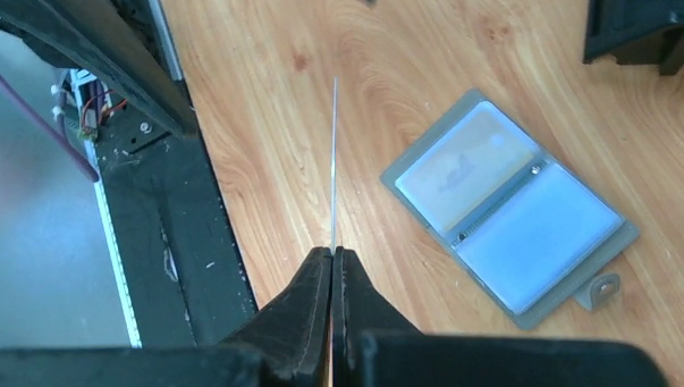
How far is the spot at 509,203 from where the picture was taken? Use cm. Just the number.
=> 35.5
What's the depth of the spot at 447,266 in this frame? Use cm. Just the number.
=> 37.0
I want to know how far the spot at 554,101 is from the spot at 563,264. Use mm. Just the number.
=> 123
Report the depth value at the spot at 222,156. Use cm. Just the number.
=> 45.3
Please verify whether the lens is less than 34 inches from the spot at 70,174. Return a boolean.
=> true
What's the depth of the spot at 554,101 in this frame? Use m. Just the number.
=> 0.368
